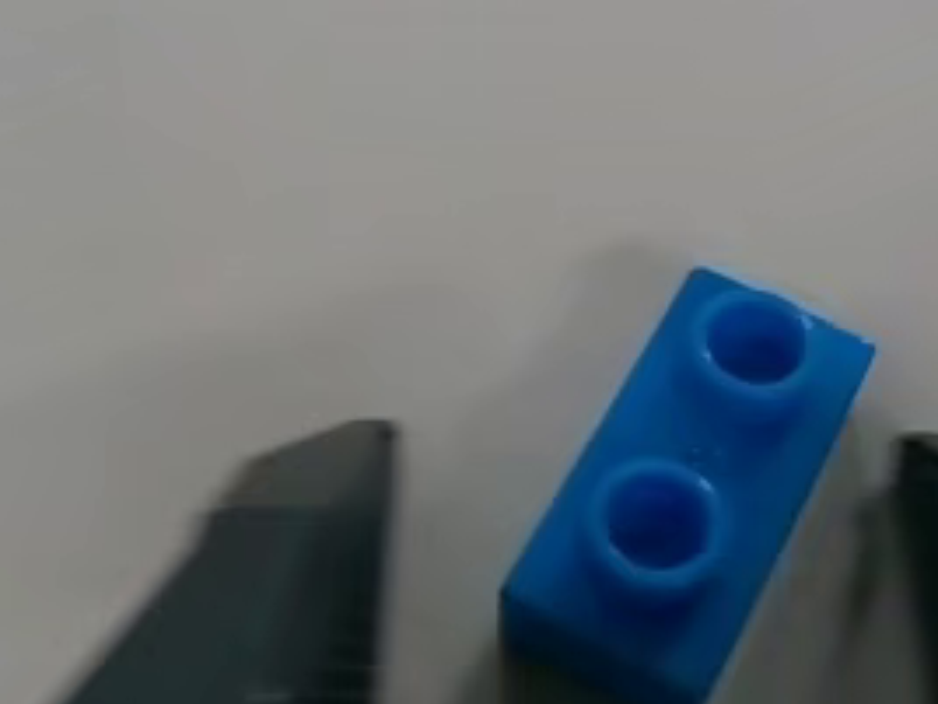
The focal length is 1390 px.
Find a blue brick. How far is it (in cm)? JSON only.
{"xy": [635, 586], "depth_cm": 8.8}
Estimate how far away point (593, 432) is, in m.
0.096
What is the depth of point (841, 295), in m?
0.110
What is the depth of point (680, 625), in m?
0.090
